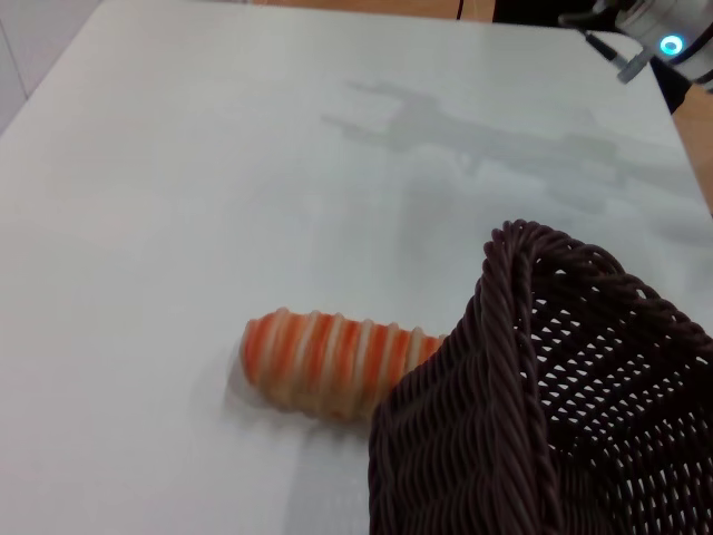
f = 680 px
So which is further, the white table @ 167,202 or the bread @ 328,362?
white table
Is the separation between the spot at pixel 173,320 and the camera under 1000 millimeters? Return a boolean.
true
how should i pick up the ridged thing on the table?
gently, around its middle, without squeezing hard
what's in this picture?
a dark brown woven basket and a ridged orange and tan bread-like item sit on a white table, with part of a robot arm at the top right.
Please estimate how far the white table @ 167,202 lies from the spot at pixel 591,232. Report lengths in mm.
339
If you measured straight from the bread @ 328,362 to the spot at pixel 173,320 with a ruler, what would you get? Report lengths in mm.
129
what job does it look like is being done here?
probably putting food in a container
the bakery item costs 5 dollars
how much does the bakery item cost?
5 dollars
